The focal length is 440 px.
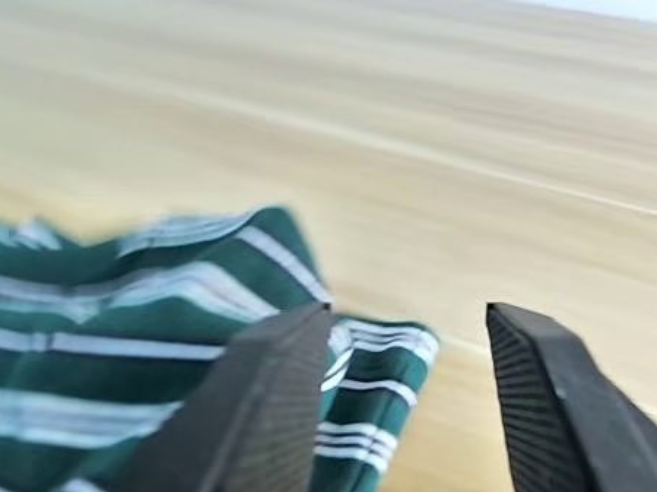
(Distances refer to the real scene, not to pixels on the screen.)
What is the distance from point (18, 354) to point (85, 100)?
0.733 feet

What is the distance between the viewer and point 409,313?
6.40 inches

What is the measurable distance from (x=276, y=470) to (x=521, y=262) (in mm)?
160

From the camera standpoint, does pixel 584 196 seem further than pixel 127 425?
Yes

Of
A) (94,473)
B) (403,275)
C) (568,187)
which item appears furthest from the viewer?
(568,187)

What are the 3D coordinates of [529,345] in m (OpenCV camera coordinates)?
(0.033, 0.016, 0.069)

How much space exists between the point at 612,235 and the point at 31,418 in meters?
0.245

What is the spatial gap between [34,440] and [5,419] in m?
0.013

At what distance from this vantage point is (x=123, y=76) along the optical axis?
1.155 feet

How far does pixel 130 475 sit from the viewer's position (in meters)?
0.055

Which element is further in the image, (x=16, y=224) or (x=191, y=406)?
(x=16, y=224)

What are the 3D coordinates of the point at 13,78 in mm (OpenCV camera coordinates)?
(-222, -118, 346)

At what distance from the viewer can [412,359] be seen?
0.142 metres

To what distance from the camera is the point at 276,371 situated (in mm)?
65

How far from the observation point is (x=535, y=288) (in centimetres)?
17.7

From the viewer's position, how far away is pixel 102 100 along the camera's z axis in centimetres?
32.4

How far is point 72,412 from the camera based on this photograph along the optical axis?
14.3 centimetres

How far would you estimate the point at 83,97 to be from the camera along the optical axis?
1.069 feet

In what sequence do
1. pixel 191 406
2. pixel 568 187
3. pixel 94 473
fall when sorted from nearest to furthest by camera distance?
pixel 191 406, pixel 94 473, pixel 568 187

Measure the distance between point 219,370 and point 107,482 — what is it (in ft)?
0.248

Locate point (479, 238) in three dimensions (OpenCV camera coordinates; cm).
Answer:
(7.2, -0.4, 20.5)

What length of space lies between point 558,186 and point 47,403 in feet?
0.827
